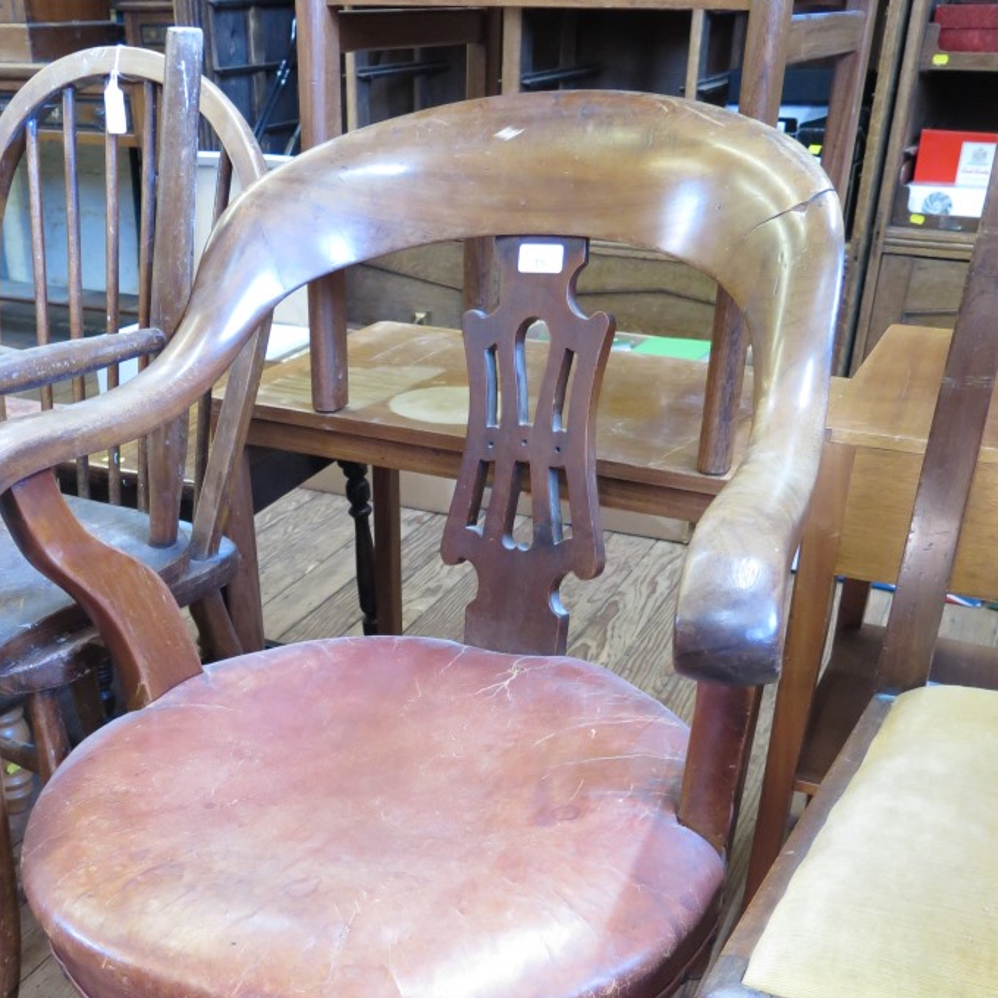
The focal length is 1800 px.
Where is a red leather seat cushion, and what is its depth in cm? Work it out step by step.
Pixel: (373, 866)
Endpoints: (24, 878), (716, 854)
Size in pixels = √((716 − 24)² + (878 − 854)²) = 692 px
Actual size ≈ 41.6 cm
Depth = focal length × actual size ÷ size in pixels = 1800 × 41.6 ÷ 692 = 108.2 cm
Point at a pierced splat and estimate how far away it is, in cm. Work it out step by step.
Pixel: (530, 448)
Endpoints: (514, 649), (545, 241)
Size in pixels = √((545 − 514)² + (649 − 241)²) = 409 px
Actual size ≈ 30.2 cm
Depth = focal length × actual size ÷ size in pixels = 1800 × 30.2 ÷ 409 = 132.9 cm
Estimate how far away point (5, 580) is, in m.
1.375
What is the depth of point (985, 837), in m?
1.035
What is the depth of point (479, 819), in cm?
112.1
